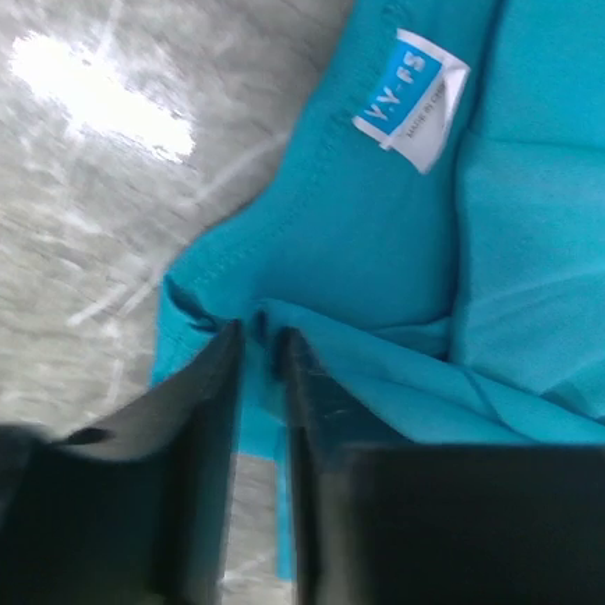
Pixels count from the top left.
(1) i need the depth for the small white tag
[mm] Tell me briefly.
Solution: I'd estimate 131 mm.
(2) Based on this wrist cam shot, is the small white tag left of where the TCP is now? (yes/no)
Solution: no
